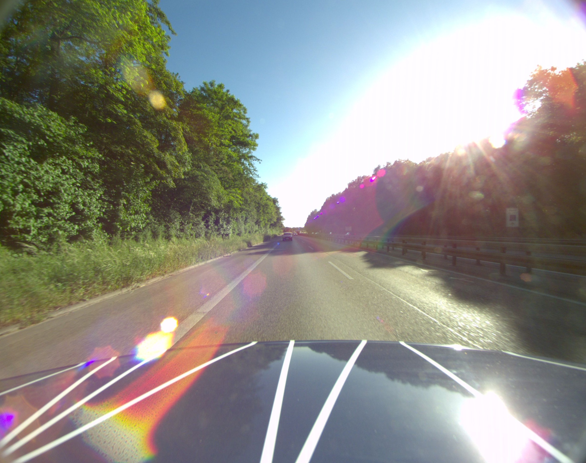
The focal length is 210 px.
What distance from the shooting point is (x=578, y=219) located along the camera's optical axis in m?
17.3

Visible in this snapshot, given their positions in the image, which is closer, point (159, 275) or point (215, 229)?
point (159, 275)

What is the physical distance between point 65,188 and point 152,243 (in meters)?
5.72

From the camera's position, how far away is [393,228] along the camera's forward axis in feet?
158

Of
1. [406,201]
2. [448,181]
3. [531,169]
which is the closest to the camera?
[531,169]

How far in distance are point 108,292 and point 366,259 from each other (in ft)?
35.3

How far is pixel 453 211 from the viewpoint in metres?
31.0

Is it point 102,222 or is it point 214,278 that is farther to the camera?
point 102,222

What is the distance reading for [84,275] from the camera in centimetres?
558

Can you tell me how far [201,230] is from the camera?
783 inches

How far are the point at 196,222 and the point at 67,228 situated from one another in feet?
38.2

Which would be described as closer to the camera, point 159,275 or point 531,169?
point 159,275

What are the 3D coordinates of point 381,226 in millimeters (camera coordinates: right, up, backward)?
(22449, 1162, -54189)

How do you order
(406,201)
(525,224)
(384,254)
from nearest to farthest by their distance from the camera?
(384,254), (525,224), (406,201)

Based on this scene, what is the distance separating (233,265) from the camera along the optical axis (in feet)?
35.7

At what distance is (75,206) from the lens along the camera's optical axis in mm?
8665

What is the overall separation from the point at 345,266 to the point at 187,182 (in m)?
12.0

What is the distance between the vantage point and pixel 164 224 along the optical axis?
1477cm

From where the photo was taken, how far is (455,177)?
31.8 meters

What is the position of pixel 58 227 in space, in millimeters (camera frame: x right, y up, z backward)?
(-8638, 137, -7822)

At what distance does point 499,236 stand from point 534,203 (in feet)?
17.0

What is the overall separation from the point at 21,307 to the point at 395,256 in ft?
47.1

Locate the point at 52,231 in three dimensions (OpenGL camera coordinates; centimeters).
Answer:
(-872, -1, -771)
